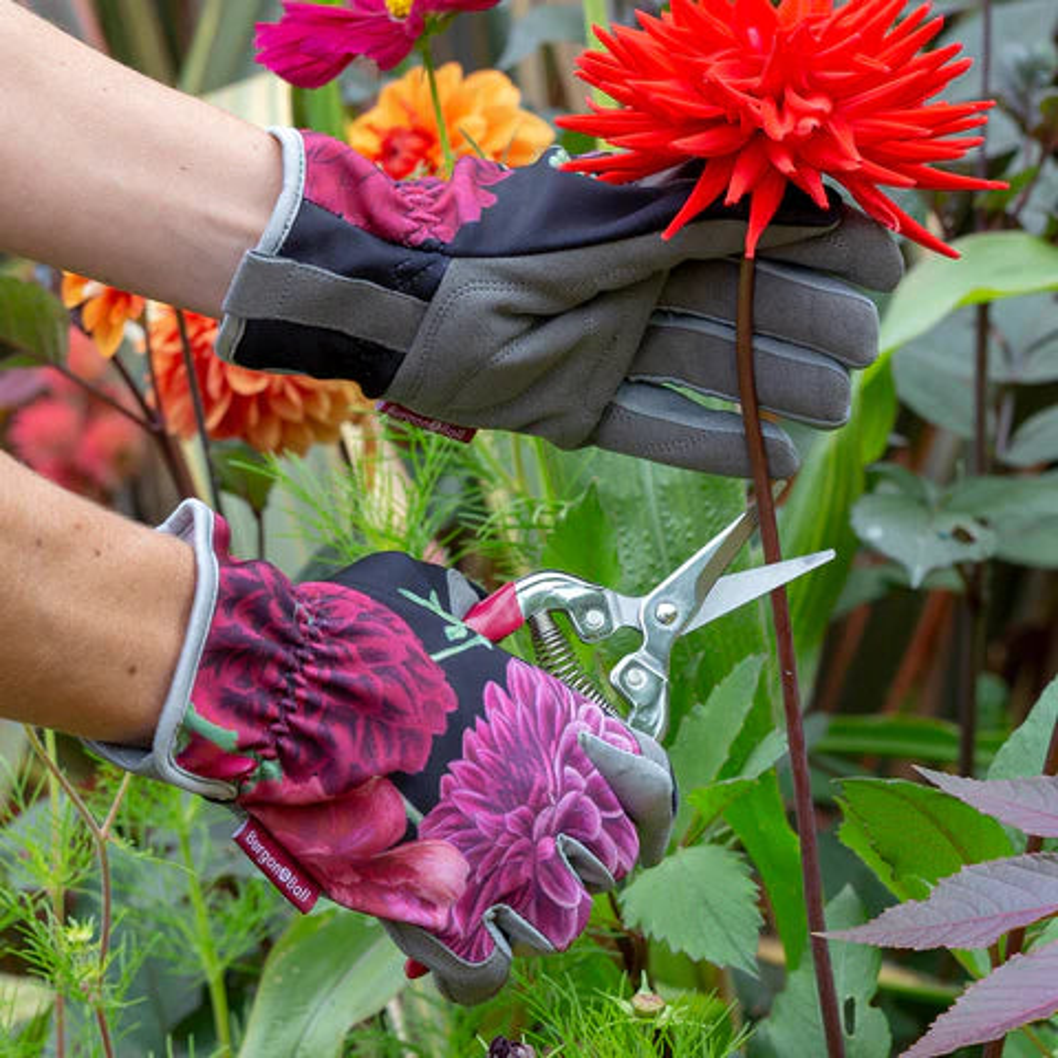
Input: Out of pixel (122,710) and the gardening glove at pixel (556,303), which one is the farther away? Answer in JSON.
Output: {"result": "gardening glove at pixel (556,303)"}
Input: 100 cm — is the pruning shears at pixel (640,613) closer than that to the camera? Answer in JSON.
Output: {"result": true}
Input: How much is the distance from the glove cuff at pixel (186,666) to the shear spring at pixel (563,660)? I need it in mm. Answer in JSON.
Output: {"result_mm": 166}
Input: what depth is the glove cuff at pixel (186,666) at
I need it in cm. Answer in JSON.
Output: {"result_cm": 71.3}
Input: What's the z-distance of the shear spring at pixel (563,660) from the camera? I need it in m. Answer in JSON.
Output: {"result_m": 0.833}
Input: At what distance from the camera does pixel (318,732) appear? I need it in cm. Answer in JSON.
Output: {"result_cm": 73.5}
